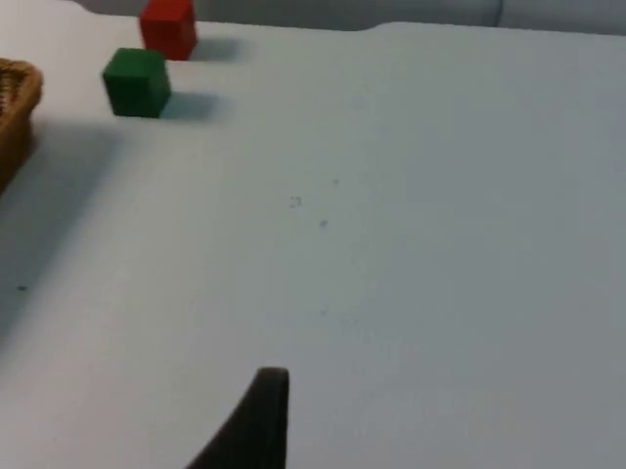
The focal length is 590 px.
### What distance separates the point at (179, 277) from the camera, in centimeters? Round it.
Estimated at 49 centimeters.

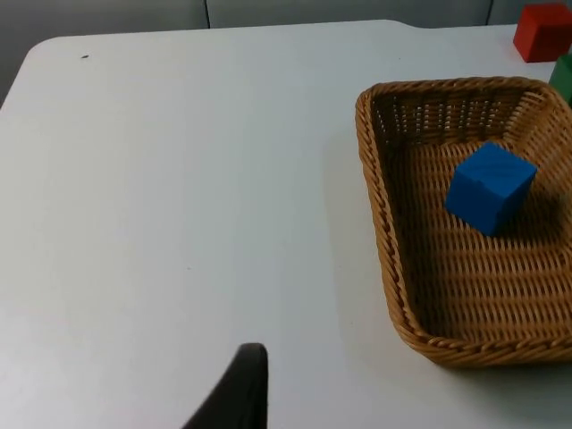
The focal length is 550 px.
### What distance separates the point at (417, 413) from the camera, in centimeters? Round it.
Estimated at 40 centimeters.

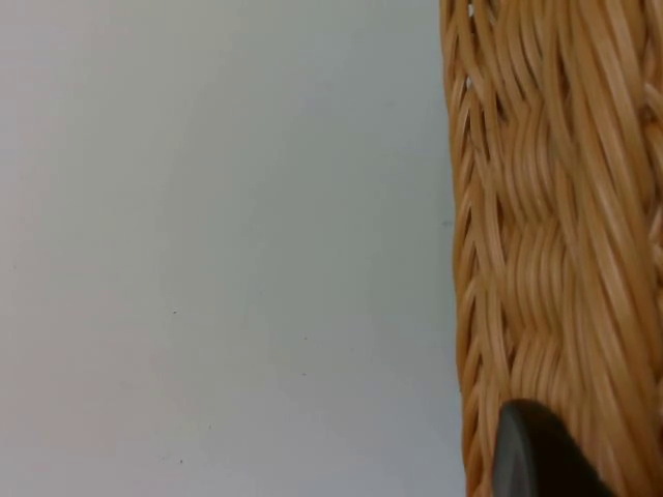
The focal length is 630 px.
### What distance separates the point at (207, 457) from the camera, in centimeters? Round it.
Estimated at 26 centimeters.

